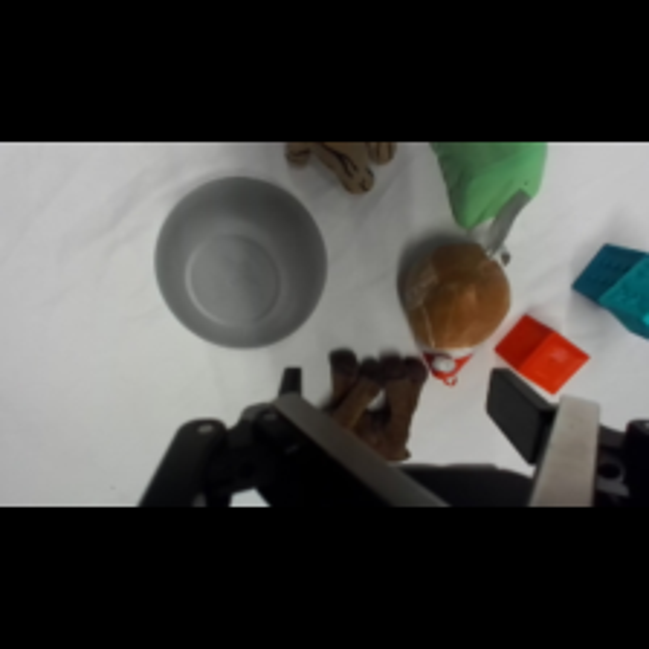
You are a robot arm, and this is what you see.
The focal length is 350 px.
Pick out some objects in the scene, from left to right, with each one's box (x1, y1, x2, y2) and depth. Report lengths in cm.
gray bowl: [156, 177, 327, 348], 30.3 cm
brown plush toy: [330, 351, 429, 464], 38.9 cm
brown bread bun package: [403, 243, 510, 385], 30.4 cm
green cloth: [432, 142, 548, 229], 30.7 cm
red block: [495, 316, 591, 394], 36.5 cm
teal box: [574, 246, 649, 339], 34.9 cm

